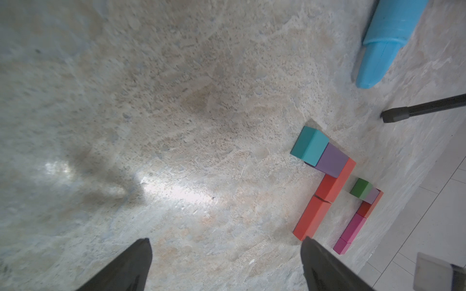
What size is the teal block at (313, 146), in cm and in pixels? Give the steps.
Physical size ≈ 3.0 cm
Edges: (298, 138), (323, 152)
Size in pixels = √((323 - 298)² + (152 - 138)²) = 29 px
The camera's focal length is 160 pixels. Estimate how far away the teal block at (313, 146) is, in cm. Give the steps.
Distance from the camera = focal length · physical size / size in pixels = 160 · 3.0 / 29 = 16.6 cm
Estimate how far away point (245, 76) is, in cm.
11.3
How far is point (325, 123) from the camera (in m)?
0.176
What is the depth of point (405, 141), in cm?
32.9
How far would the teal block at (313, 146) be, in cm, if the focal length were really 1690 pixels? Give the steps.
Distance from the camera = focal length · physical size / size in pixels = 1690 · 3.0 / 29 = 174.8 cm
